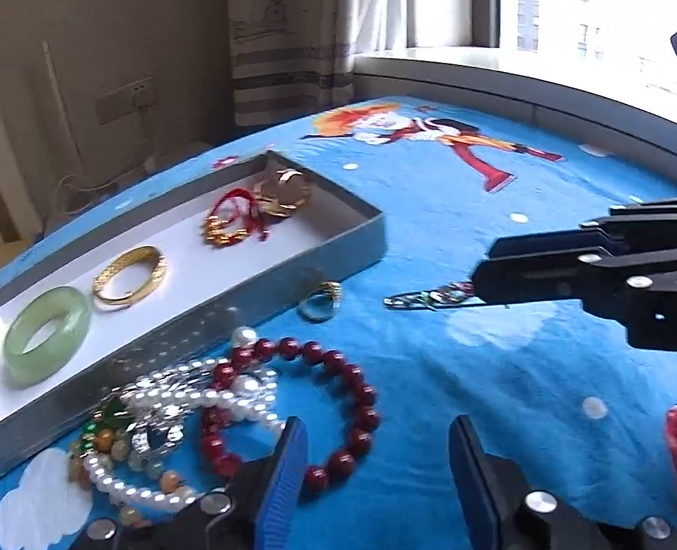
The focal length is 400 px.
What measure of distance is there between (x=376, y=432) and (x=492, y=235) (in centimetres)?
16.8

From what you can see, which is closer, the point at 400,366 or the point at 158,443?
the point at 158,443

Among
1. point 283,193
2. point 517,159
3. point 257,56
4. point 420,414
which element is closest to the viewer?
point 420,414

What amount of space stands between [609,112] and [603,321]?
1.150 ft

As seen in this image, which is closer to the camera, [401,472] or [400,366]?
[401,472]

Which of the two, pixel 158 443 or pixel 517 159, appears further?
pixel 517 159

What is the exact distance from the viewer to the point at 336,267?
0.230 metres

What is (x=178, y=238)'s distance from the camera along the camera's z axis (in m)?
0.305

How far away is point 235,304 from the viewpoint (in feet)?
0.658

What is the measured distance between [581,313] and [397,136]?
31.3 cm

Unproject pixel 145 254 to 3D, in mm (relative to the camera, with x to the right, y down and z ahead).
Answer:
(-148, -20, 284)

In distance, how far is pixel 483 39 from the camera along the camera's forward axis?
2.842 ft

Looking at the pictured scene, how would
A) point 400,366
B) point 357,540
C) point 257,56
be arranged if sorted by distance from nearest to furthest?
1. point 357,540
2. point 400,366
3. point 257,56

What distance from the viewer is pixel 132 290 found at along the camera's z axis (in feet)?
0.851

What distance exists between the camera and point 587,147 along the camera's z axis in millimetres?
404

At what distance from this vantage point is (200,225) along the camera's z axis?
12.37 inches

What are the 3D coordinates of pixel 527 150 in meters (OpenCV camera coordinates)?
(0.201, -0.143, 0.390)

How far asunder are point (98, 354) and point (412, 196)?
25.6 cm

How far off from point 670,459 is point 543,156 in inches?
13.41

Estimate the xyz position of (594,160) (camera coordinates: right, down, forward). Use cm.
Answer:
(28.2, -14.1, 37.3)

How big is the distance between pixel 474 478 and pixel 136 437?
0.143m

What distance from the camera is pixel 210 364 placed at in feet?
0.586

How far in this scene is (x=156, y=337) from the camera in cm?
18.0
